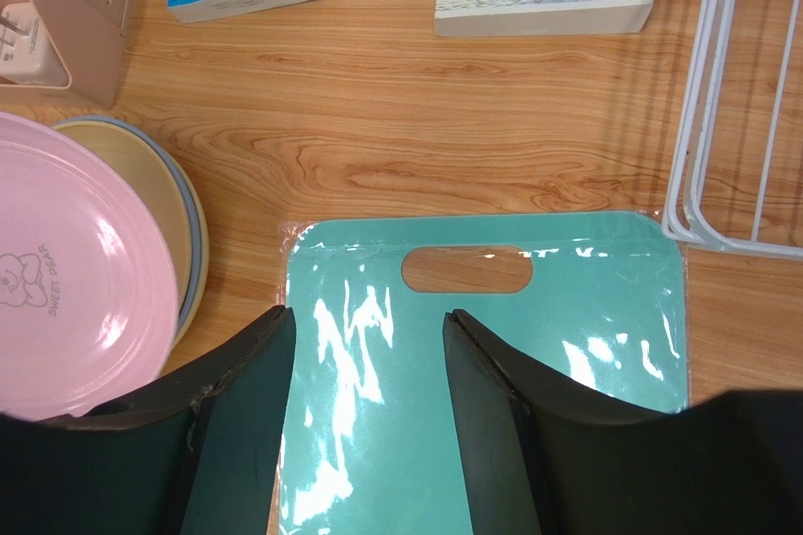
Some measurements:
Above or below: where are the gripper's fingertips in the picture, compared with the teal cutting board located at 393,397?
Above.
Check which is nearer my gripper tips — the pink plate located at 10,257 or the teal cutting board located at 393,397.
The teal cutting board.
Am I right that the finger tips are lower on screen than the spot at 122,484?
No.
